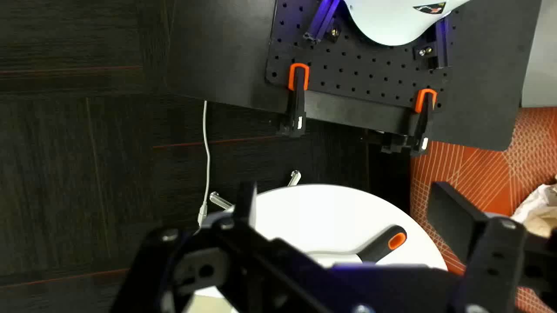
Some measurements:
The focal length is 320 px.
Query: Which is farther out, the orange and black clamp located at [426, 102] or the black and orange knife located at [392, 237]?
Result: the black and orange knife
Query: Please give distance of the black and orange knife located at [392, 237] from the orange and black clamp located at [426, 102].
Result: about 24.6 cm
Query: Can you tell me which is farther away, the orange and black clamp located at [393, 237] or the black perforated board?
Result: the orange and black clamp
